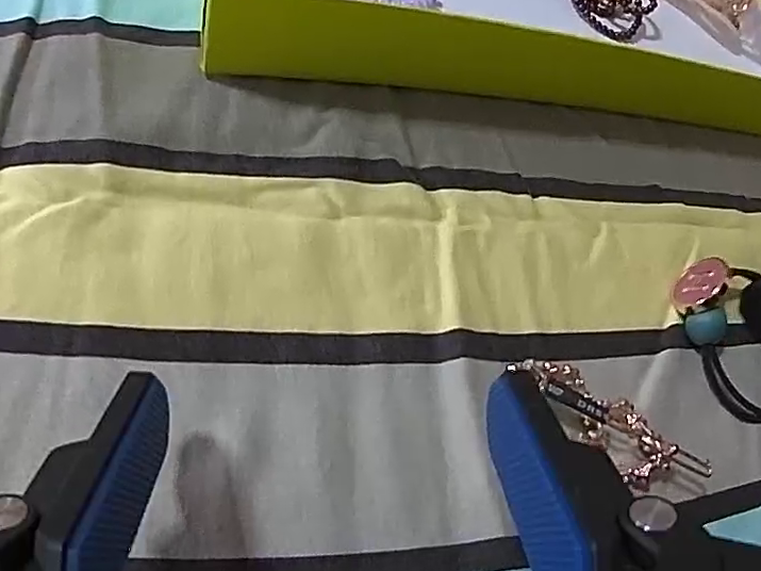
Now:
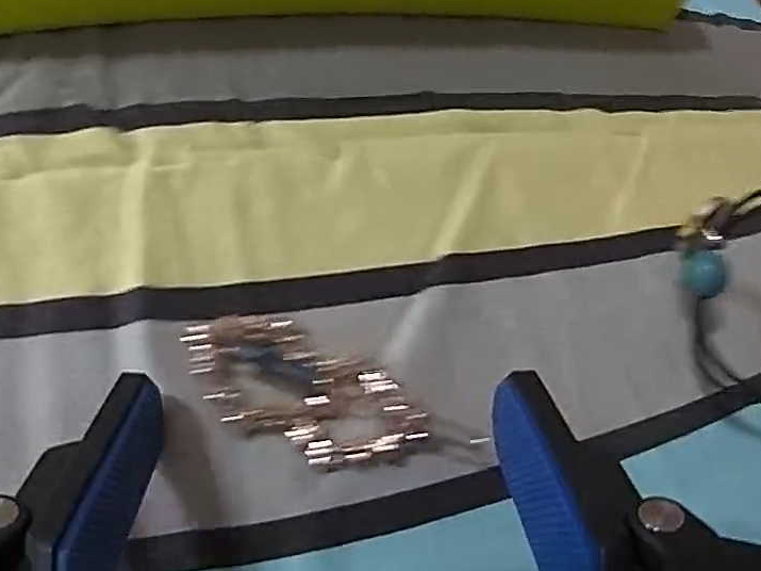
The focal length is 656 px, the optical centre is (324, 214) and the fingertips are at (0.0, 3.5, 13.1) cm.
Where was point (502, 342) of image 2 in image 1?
[710, 398]
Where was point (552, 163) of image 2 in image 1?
[740, 255]
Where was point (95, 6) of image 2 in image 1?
[383, 68]
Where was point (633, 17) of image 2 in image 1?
out of view
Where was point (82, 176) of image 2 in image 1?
[397, 225]
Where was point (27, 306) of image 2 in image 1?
[357, 337]
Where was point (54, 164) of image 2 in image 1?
[370, 211]
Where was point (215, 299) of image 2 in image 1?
[515, 345]
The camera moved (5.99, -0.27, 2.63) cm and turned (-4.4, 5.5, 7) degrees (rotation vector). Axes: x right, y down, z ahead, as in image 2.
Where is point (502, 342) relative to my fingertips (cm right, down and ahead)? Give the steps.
Match in image 1: (710, 398)
Lens distortion: too large to triangulate
Depth by eye ~ 14.9 cm
Right of the camera ~ 4.2 cm
Down from the camera ~ 3.0 cm
From the fingertips = (right, down, depth) - fingertips = (4.2, 3.0, 14.9) - (0.0, 3.5, 13.1) = (4.2, -0.5, 1.8) cm
Would the fingertips close on that exact spot? no
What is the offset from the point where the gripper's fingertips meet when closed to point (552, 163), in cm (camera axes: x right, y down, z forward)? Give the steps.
Match in image 1: (740, 255)
Lens distortion: too large to triangulate
Depth by eye ~ 18.2 cm
Right of the camera ~ 6.6 cm
Down from the camera ~ -1.5 cm
From the fingertips = (right, down, depth) - fingertips = (6.6, -1.5, 18.2) - (0.0, 3.5, 13.1) = (6.6, -5.0, 5.1) cm
Would the fingertips close on that exact spot? no
